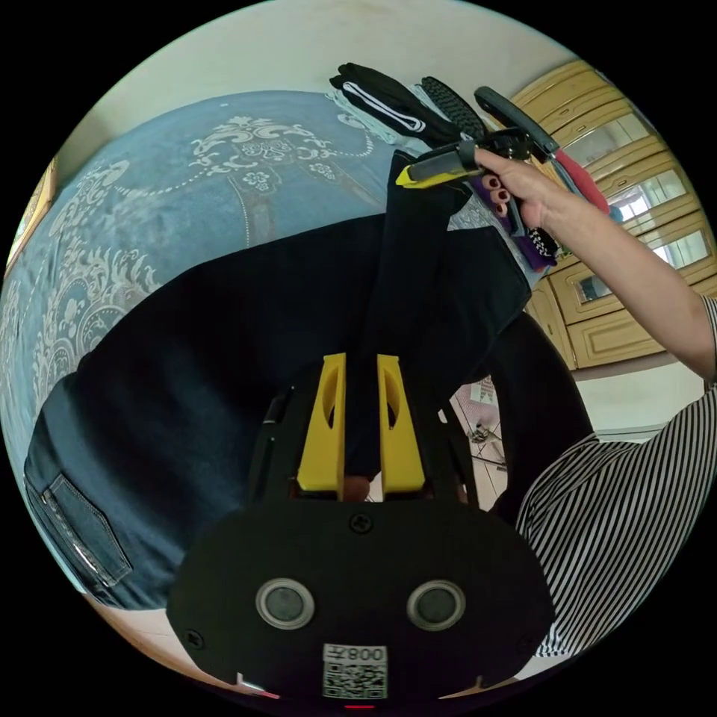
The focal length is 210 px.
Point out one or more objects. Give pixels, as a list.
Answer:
- black jeans (224,343)

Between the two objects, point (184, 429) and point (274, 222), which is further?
point (274, 222)

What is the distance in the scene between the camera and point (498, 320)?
0.408m

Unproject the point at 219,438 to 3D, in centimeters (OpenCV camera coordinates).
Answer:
(-12.1, 6.2, 14.8)

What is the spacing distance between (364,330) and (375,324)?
0.017 meters

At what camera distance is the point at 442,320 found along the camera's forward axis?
319 mm

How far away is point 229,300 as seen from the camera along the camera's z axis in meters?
0.200

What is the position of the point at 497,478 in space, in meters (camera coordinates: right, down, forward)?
(1.093, 0.906, 1.320)

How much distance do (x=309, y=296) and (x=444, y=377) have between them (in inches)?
8.92

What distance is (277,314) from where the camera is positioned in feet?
0.720

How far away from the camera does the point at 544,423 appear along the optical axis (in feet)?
1.195

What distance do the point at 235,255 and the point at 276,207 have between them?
5.24 inches

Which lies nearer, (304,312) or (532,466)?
(304,312)

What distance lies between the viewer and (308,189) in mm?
294

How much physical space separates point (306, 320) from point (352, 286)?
3.12 inches

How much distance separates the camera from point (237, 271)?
21.0cm

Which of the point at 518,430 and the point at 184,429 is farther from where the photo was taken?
the point at 518,430

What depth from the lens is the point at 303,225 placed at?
0.917 ft
